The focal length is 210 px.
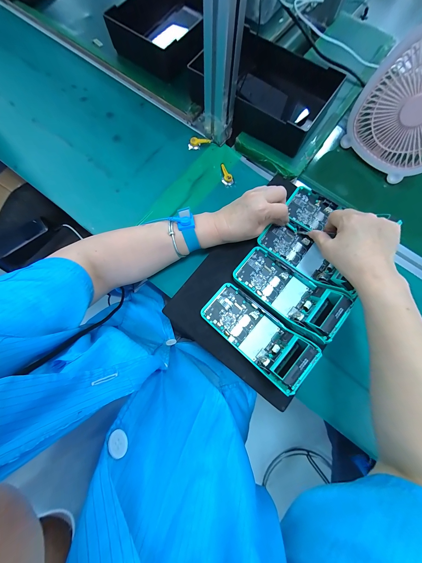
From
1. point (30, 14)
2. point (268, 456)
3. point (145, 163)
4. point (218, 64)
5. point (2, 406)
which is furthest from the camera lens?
point (268, 456)

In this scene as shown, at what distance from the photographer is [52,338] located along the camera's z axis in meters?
0.223

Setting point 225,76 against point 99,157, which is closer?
point 225,76

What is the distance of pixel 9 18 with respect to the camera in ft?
1.677

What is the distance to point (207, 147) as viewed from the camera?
42.9 cm

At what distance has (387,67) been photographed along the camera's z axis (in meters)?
0.348

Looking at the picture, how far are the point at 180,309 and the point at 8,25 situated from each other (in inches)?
32.43

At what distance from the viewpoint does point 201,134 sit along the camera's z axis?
0.434m

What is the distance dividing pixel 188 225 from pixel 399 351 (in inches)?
12.23

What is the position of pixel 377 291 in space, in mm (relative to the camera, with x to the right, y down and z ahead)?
(205, 12, 256)

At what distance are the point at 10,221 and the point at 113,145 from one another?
1.091 feet

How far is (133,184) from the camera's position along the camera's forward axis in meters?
0.407

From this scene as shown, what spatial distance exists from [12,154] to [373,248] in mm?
690

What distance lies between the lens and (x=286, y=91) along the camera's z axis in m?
0.464

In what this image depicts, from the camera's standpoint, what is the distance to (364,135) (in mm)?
416

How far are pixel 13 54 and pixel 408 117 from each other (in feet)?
2.739

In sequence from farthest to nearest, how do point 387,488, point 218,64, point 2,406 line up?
1. point 218,64
2. point 387,488
3. point 2,406

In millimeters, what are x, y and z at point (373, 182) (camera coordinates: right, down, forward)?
(357, -217, 457)

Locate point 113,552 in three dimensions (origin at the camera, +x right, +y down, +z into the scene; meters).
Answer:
(-0.055, 0.153, 0.117)

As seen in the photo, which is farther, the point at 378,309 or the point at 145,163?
the point at 145,163

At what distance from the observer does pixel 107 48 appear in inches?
18.74

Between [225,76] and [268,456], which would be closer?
[225,76]

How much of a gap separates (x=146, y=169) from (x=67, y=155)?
171 millimetres
